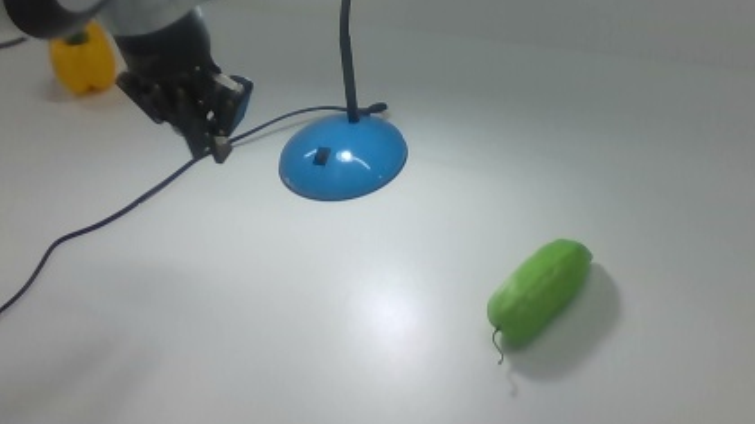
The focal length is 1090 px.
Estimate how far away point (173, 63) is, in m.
0.898
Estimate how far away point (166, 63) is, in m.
0.896
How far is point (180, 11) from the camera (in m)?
0.871
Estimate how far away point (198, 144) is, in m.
1.015
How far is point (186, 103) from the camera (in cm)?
94.8
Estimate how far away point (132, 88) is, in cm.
97.7
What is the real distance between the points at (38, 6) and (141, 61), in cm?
16.5
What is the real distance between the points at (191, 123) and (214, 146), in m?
0.033
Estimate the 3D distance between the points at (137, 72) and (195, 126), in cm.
11.3
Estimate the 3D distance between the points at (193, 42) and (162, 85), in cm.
6.6
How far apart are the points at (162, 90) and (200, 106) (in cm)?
3.8
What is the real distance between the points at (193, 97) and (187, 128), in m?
0.063
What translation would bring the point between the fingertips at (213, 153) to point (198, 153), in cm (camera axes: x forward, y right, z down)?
-0.3, -1.3, 0.0
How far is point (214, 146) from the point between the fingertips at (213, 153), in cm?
3.1
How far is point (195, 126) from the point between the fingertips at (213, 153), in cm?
3.3
